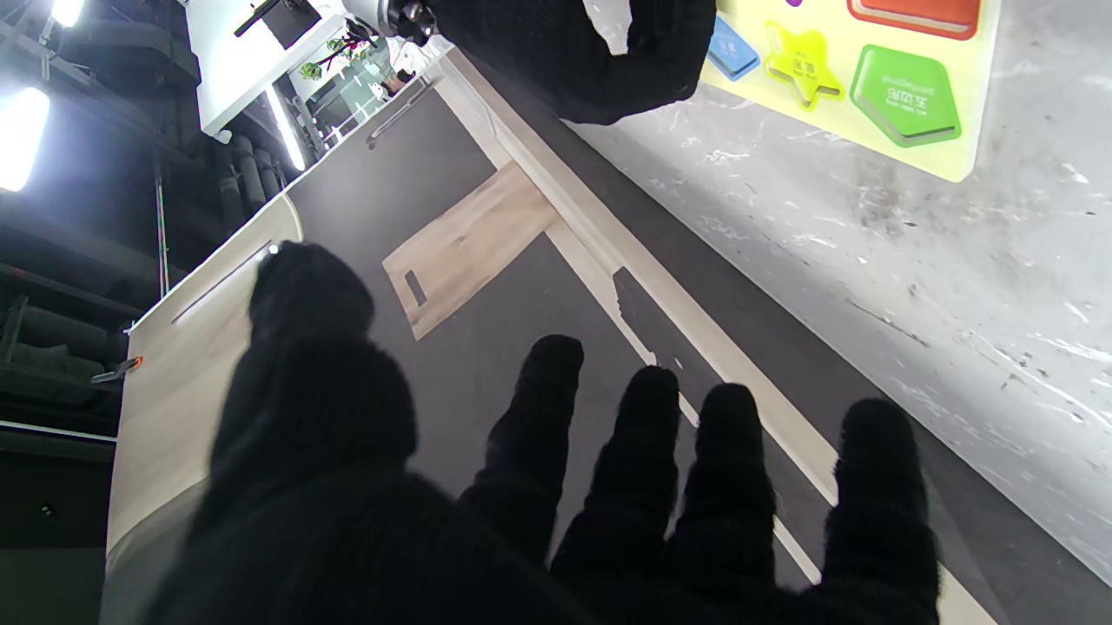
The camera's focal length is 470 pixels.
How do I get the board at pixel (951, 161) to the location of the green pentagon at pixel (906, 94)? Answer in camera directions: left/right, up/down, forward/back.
left 23 millimetres; up 25 millimetres; back 5 millimetres
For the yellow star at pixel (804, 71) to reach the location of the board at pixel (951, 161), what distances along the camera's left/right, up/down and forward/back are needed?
right 44 millimetres; down 54 millimetres; back 34 millimetres
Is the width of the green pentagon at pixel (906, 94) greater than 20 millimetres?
yes
